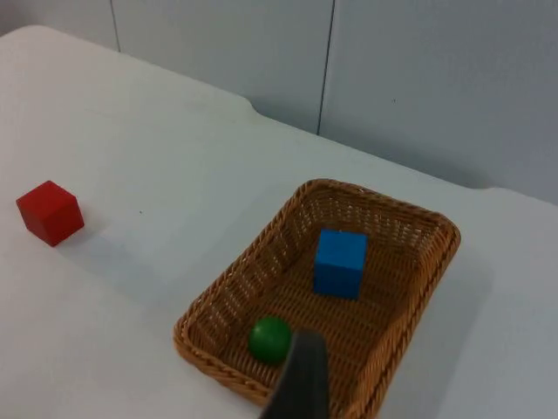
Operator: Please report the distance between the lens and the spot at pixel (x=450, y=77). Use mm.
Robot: 686 millimeters
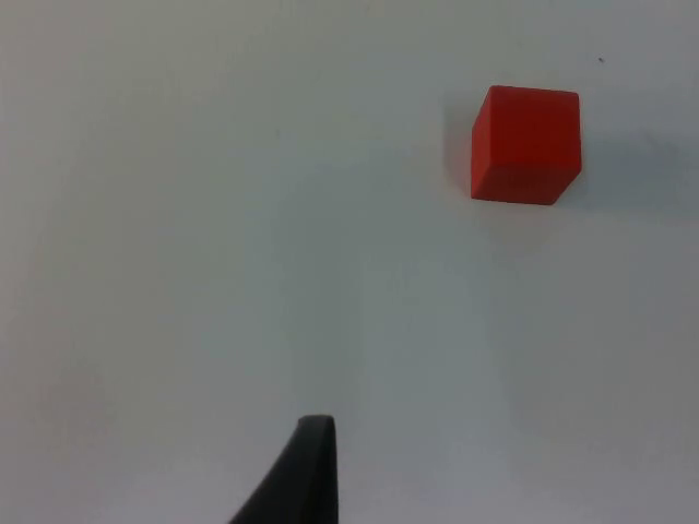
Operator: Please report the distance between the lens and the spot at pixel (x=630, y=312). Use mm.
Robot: 378 millimeters
